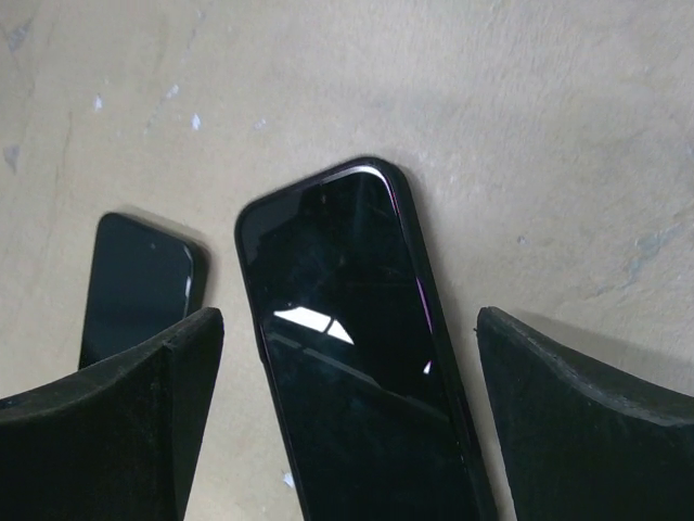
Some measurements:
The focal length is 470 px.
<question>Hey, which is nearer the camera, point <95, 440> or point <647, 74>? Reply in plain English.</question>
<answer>Between point <95, 440> and point <647, 74>, the one closer to the camera is point <95, 440>.</answer>
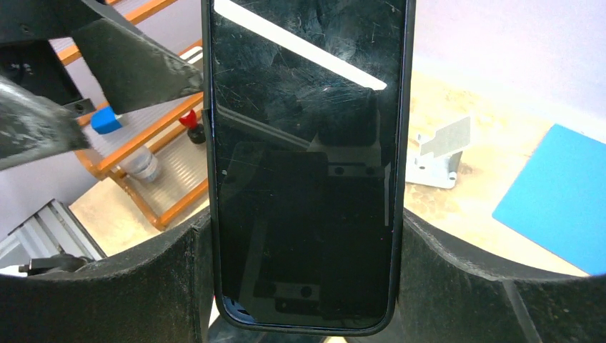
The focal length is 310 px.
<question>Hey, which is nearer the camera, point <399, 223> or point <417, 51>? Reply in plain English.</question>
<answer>Between point <399, 223> and point <417, 51>, the one closer to the camera is point <399, 223>.</answer>
